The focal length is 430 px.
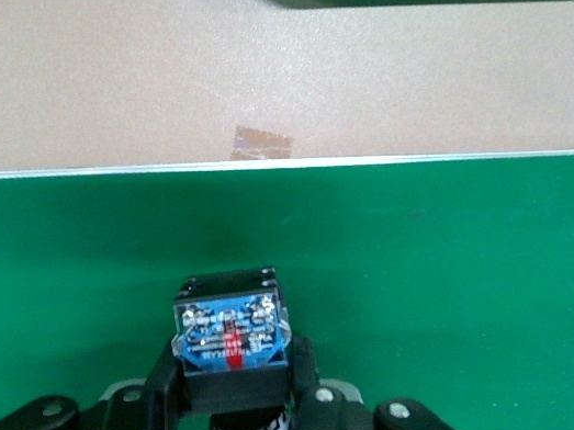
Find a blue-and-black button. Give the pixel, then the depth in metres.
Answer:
(232, 337), 0.135 metres

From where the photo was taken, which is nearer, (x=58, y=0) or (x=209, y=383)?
(x=209, y=383)

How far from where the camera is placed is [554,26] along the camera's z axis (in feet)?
0.708

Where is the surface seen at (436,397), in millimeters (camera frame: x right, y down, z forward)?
(58, 72, 169)

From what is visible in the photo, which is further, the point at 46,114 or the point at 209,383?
the point at 46,114

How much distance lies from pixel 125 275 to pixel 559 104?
0.226 m

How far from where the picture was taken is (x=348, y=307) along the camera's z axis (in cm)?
15.9

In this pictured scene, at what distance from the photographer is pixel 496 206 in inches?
6.18

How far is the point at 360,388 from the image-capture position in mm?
166

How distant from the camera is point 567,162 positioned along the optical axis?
156 mm

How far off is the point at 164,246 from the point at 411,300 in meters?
0.093

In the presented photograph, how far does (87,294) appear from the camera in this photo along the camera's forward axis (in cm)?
15.0

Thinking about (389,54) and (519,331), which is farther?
(389,54)

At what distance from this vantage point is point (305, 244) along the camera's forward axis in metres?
0.154

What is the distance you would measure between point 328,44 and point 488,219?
11.3 centimetres

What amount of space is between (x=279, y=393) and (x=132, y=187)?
84 mm

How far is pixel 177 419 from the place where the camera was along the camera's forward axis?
5.50 inches

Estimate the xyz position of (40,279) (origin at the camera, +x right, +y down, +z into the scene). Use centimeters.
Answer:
(-8.8, 2.3, 14.8)
